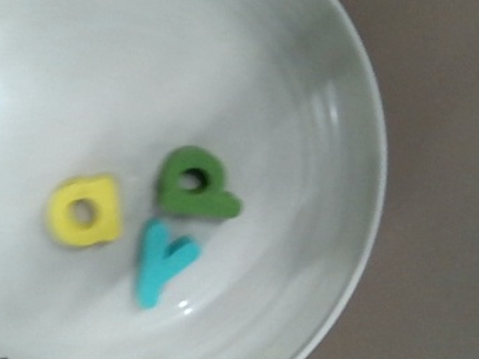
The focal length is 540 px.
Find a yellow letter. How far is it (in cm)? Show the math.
Location: (82, 210)
Edges: (48, 216), (117, 207)
Span in the image = √((117 - 48)² + (216 - 207)²) = 70 px
True span ≈ 2.5 cm
Distance from the camera = focal length × true span / span in the image = 540 × 2.5 / 70 = 19.3 cm
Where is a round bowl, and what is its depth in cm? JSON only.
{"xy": [84, 24], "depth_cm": 18.2}
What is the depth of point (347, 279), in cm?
20.8
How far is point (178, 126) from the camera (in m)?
0.198
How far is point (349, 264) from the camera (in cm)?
20.8
